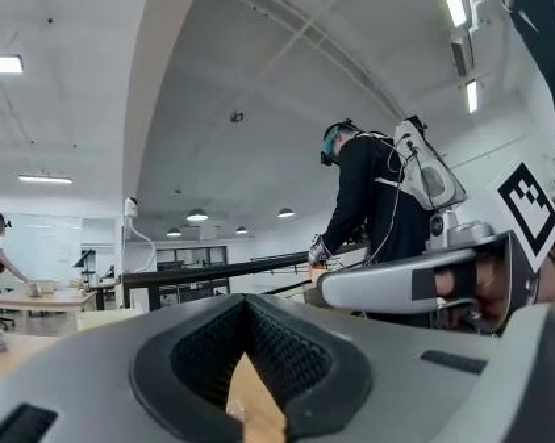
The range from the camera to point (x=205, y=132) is 10.9 ft.
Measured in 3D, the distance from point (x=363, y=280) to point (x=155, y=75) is 4.6 ft.
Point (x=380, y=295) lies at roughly 0.4 ft from the camera.
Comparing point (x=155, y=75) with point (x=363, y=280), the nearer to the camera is point (x=363, y=280).
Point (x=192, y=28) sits 4.9 ft from the camera.
